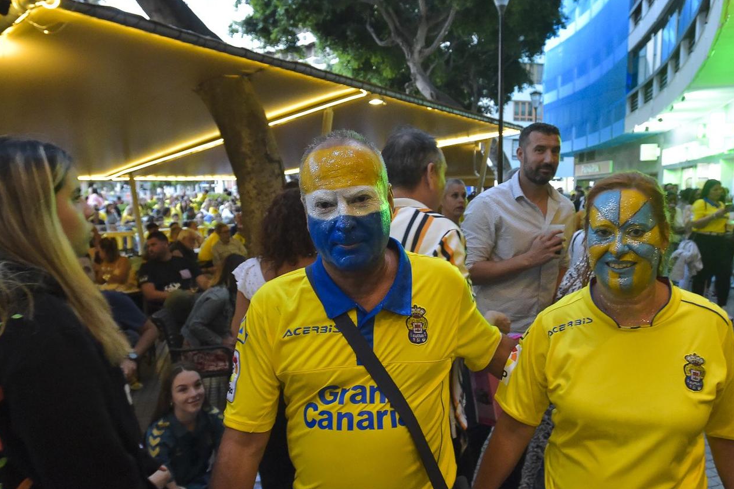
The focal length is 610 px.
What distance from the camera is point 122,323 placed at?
452 centimetres

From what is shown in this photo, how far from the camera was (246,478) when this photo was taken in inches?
63.8

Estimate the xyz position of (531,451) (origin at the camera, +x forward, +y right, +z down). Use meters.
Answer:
(2.79, 0.77, 0.97)

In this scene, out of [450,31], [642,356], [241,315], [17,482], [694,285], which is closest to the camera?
[17,482]

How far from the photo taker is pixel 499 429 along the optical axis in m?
1.89

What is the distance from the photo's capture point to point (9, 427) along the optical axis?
1.37m

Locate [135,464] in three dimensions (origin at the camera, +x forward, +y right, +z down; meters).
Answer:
(1.44, -0.55, 0.53)

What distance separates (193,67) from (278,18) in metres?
12.6

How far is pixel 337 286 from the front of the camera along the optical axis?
5.43 ft

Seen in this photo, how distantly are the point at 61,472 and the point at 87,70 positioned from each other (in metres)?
5.49

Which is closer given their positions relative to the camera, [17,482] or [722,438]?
[17,482]

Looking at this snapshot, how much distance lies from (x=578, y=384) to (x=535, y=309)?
180 centimetres

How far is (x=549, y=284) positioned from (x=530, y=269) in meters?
0.17

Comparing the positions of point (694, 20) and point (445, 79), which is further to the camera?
point (445, 79)

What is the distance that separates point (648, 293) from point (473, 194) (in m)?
17.3

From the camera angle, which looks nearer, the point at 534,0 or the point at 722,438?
the point at 722,438

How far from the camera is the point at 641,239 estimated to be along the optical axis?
1769mm

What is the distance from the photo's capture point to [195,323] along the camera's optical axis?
4.97 meters

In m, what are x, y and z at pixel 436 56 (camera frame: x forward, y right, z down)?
(20.50, 2.35, -6.27)

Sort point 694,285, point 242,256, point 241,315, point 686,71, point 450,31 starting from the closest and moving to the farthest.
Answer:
point 241,315, point 242,256, point 694,285, point 686,71, point 450,31

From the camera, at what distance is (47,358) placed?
1.33 meters

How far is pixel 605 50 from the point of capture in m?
34.7

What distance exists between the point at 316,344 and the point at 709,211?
8432 mm
